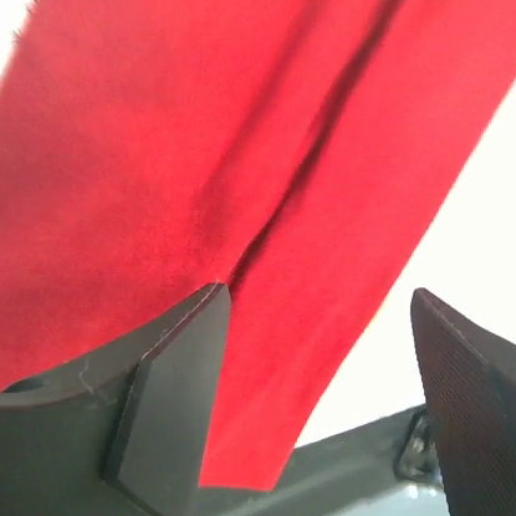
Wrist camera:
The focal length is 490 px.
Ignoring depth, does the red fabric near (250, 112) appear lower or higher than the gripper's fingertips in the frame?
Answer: The red fabric near (250, 112) is higher in the frame.
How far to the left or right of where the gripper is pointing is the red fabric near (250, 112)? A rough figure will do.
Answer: 1 inch left.
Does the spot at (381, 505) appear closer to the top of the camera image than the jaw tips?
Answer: No.
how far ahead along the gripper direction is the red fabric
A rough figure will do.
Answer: ~4 inches.
